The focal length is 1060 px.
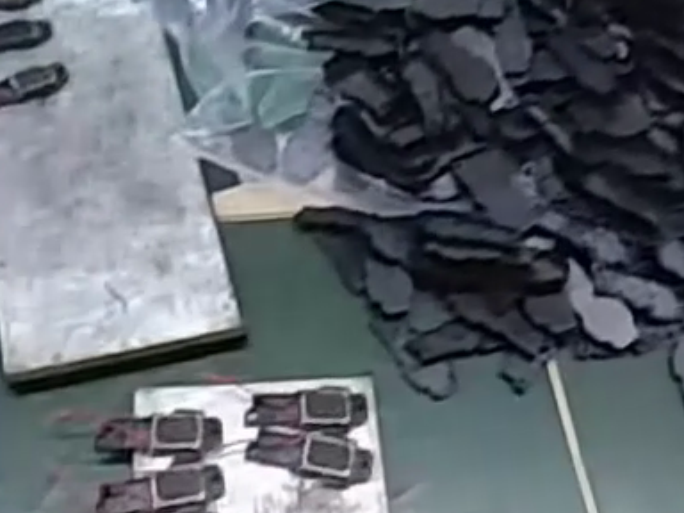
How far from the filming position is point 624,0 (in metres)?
0.468

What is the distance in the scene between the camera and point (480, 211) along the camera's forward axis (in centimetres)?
39.0

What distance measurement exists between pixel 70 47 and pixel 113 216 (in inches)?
3.53

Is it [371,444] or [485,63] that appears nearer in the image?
[371,444]

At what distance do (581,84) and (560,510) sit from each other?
0.557 ft

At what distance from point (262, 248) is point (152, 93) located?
83 mm

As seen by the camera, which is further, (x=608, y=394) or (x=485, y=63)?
(x=485, y=63)

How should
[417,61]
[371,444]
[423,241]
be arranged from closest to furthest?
[371,444] < [423,241] < [417,61]

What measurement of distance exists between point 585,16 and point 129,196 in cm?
20.8

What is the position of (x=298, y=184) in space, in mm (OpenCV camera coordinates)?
(-17, -28, 405)

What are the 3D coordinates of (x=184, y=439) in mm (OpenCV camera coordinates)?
(-50, 58, 337)

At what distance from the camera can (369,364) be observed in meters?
0.367

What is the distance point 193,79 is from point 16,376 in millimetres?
143

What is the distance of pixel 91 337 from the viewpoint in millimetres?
357

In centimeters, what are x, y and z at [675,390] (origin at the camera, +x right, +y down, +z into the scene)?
(11.7, 4.7, 37.0)

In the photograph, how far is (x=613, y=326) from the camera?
0.376m

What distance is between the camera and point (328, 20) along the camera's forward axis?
1.472 ft

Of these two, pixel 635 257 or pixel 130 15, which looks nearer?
pixel 635 257

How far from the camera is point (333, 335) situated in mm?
372

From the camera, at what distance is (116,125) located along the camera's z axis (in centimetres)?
41.0

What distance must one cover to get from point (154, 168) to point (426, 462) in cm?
15.0

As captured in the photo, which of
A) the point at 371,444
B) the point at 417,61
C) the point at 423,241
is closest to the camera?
the point at 371,444

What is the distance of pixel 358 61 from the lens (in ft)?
1.422
